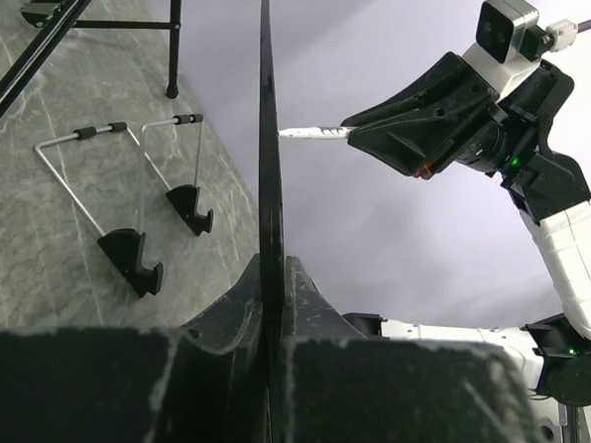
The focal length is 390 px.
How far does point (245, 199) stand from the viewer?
29.00 inches

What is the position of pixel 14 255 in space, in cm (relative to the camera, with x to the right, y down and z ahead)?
(-21.2, 2.5, 29.1)

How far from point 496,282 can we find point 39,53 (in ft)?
2.658

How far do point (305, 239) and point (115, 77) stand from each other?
1.517 feet

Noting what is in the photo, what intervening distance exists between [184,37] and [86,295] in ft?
1.987

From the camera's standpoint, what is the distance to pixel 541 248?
1.438 feet

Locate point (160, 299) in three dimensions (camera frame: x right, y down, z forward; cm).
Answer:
(-14.2, 8.2, 40.9)

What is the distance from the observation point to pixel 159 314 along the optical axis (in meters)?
0.398

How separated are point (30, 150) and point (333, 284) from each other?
2.032ft

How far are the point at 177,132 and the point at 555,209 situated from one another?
1.719ft

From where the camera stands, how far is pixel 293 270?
123 mm

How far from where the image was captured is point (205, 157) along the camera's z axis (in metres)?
0.665

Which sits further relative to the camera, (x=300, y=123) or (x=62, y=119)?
(x=300, y=123)

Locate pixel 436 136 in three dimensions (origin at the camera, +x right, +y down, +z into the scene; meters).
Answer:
(0.125, -0.075, 0.339)

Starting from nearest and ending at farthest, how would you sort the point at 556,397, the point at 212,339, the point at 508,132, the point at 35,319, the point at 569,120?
the point at 212,339 < the point at 35,319 < the point at 508,132 < the point at 556,397 < the point at 569,120

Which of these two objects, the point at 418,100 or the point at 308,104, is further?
the point at 308,104

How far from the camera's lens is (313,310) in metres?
0.091

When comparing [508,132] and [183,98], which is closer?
[508,132]

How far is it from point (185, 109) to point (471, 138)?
0.505 meters

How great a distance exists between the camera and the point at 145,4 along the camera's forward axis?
2.425 feet

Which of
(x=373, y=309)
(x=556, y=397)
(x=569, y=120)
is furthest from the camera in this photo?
(x=373, y=309)

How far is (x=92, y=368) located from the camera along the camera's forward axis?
0.109 feet

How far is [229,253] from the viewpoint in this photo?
23.16 inches
